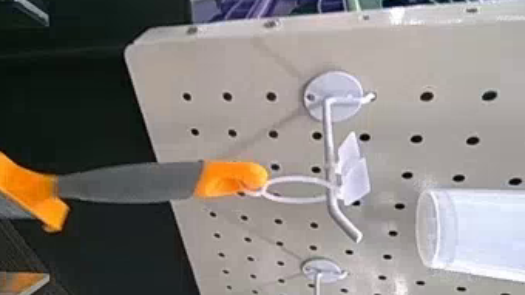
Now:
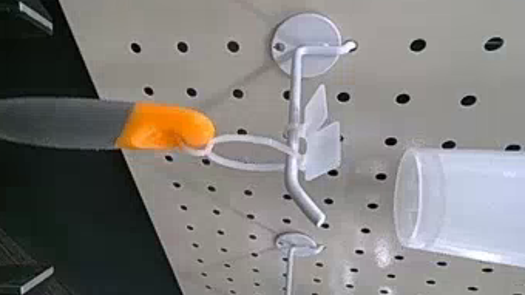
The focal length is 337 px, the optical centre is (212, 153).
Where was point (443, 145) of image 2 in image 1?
[454, 179]
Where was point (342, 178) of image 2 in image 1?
[363, 208]
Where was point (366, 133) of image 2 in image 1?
[385, 168]
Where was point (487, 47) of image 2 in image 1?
[484, 97]
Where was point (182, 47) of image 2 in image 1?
[228, 96]
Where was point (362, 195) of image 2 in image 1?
[382, 223]
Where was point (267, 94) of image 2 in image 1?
[299, 135]
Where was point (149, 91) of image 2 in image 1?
[195, 132]
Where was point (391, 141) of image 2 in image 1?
[407, 175]
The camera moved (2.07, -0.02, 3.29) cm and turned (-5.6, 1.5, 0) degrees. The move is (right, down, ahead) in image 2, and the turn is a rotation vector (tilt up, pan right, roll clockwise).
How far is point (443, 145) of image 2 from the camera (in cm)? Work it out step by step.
Match in image 1: (454, 179)
Lens distortion: small
With the camera's turn undone = (454, 179) rotated by (5.6, -1.5, 0) degrees = (440, 146)
Shift in x = 440 - 443 = -3 px, too small to triangulate
Estimated depth ≈ 18.3 cm
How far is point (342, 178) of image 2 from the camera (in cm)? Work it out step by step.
Match in image 1: (363, 208)
Lens distortion: small
With the camera's turn undone = (363, 208) rotated by (5.6, -1.5, 0) degrees = (351, 174)
Shift in x = 351 - 342 = 9 px, too small to triangulate
Estimated depth ≈ 21.8 cm
